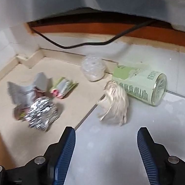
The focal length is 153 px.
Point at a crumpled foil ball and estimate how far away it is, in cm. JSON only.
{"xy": [42, 113], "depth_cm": 31.8}
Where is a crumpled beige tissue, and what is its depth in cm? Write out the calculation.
Position in the image: (115, 107)
Endpoints: (98, 100), (128, 104)
Size in the image = √((128 − 98)² + (104 − 100)²) = 30 px
Real size ≈ 5.5 cm
Distance = focal length × real size ÷ size in the image = 153 × 5.5 ÷ 30 = 28.1 cm
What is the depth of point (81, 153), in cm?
28.4
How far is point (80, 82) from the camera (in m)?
0.436
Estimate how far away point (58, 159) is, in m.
0.081
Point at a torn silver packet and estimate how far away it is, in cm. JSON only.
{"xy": [23, 95], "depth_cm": 42.0}
